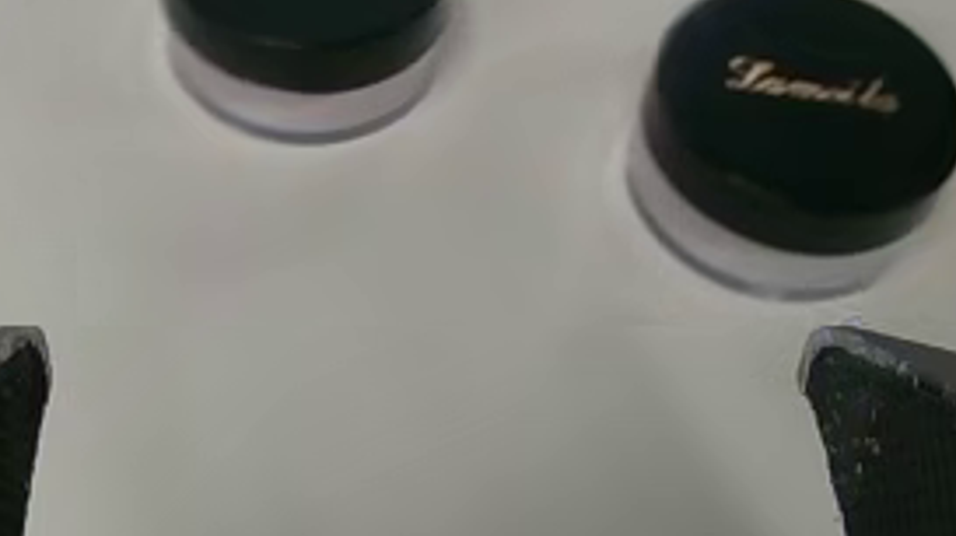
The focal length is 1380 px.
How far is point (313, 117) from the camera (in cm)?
24.2
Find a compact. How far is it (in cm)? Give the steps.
Pixel: (796, 148)
Edges: (650, 90), (937, 193)
Span in the image = sqrt((937 - 650)**2 + (193 - 90)**2) = 305 px
Physical span ~ 4.8 cm
Distance = focal length * physical span / span in the image = 1380 * 4.8 / 305 = 21.7 cm
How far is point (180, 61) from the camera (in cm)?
25.0
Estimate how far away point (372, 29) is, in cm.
23.3
